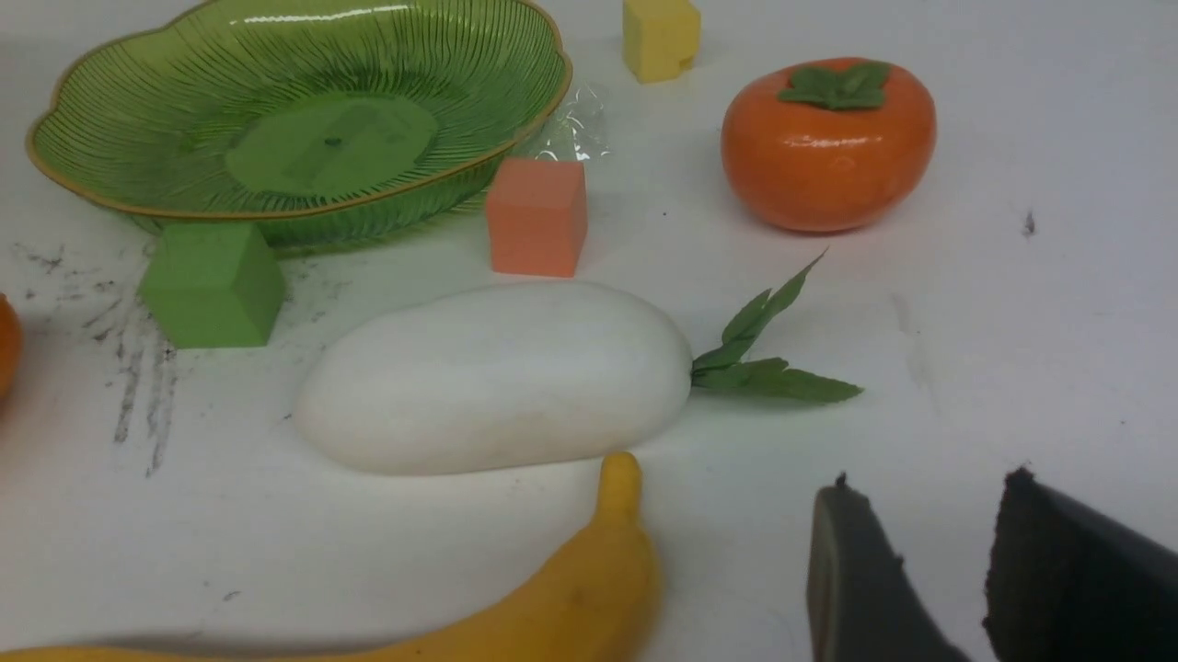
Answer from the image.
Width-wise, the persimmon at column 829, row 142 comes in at 8.5 centimeters.
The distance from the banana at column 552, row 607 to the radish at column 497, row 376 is 7.4 centimeters.
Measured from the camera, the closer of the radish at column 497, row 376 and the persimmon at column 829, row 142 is the radish.
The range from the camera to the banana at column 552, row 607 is 21.8 centimeters.
